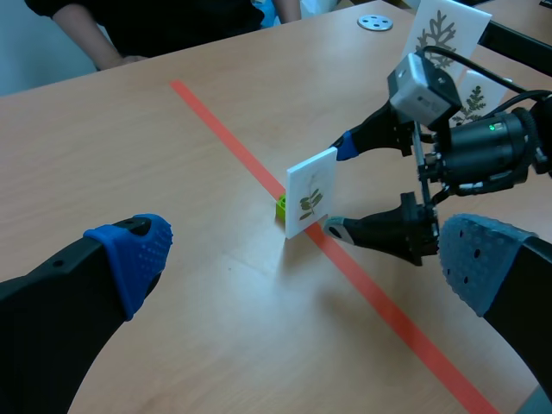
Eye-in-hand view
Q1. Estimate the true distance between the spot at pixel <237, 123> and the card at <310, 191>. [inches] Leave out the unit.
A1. 8.3

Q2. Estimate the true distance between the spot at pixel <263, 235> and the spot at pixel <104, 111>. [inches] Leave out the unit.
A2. 12.6

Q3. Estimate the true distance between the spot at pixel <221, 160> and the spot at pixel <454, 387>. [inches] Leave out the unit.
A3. 13.7

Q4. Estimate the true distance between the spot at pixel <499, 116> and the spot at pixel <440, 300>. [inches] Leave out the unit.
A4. 6.9

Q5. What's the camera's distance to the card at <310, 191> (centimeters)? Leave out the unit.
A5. 33.3

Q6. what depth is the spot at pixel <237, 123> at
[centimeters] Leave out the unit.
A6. 48.9

